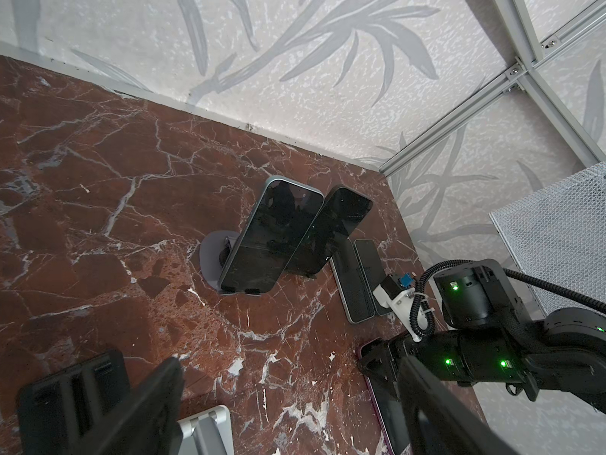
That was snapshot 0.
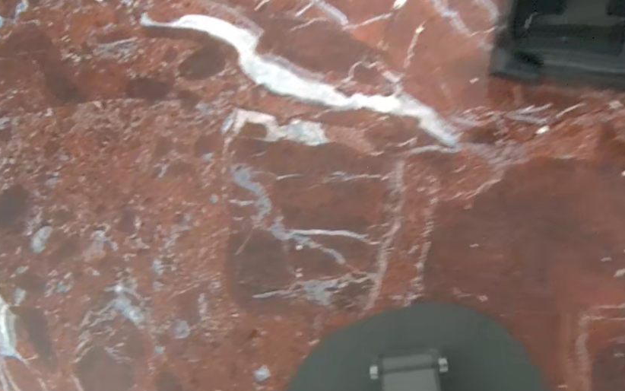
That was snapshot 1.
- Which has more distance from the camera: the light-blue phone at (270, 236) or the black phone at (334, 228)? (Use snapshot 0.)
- The black phone
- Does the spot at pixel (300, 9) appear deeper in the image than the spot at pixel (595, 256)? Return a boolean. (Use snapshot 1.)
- True
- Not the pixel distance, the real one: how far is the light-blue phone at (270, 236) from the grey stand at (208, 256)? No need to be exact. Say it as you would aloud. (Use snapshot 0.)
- Four inches
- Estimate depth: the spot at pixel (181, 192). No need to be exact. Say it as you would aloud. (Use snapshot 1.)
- Seven inches
